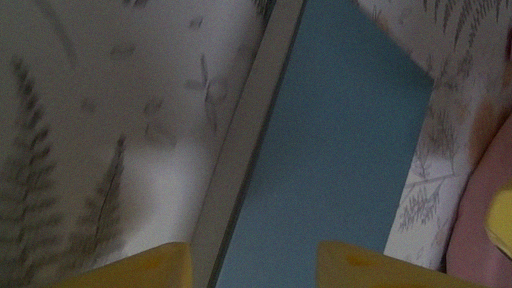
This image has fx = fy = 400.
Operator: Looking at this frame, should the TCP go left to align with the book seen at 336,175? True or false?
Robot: false
